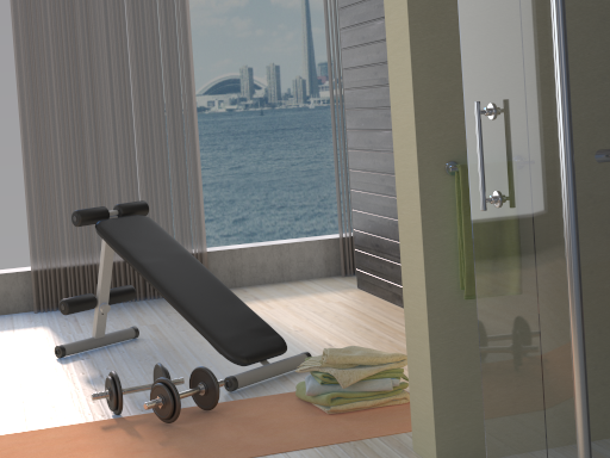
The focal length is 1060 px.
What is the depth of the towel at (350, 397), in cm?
422.0
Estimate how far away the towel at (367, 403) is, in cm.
421.9
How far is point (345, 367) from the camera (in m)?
4.17
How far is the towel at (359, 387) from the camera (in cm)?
424.1
